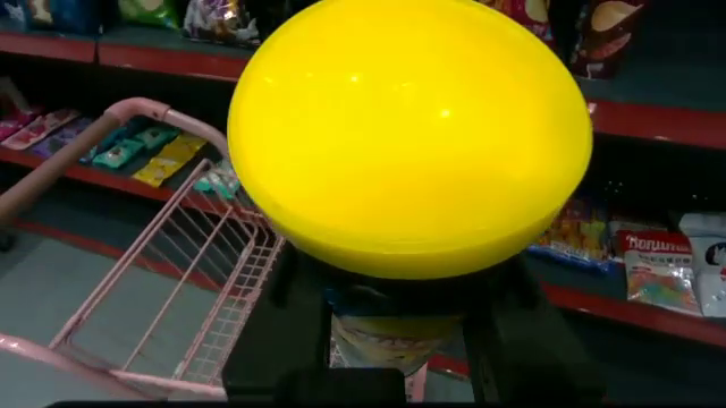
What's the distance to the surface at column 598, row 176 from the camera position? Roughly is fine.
0.88 m
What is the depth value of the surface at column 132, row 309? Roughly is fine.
1.40 m
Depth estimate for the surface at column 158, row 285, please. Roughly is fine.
1.46 m
